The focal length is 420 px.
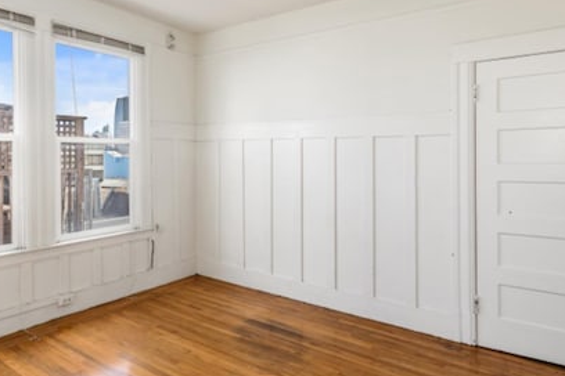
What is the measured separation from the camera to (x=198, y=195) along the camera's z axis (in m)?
4.94

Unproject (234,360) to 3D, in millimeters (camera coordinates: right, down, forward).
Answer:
(-353, 1215, 2980)

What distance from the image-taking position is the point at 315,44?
4034 mm

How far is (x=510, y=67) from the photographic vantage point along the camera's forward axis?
3.22 metres

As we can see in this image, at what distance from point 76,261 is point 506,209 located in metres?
3.52

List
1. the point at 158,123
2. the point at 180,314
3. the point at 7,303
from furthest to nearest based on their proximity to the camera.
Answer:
1. the point at 158,123
2. the point at 180,314
3. the point at 7,303

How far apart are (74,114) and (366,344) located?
316 centimetres

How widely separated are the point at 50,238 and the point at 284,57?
280 cm

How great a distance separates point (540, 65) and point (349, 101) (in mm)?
1395

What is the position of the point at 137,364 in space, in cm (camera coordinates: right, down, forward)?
(-101, 122, 282)

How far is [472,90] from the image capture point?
3.35 meters

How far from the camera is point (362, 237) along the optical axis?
388 centimetres

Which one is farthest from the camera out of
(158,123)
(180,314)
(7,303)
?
(158,123)

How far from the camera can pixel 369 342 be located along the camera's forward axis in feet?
11.2

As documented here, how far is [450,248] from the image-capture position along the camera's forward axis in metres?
3.51

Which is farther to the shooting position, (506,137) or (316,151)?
(316,151)

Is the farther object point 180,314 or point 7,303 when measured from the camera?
point 180,314

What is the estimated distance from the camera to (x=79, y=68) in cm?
363

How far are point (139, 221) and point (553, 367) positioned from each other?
3.61m

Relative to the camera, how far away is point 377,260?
382 centimetres

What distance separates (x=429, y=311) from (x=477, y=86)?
180 centimetres

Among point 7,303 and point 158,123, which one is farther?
point 158,123

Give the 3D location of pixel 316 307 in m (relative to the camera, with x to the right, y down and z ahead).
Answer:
(0.30, 1.13, 4.09)
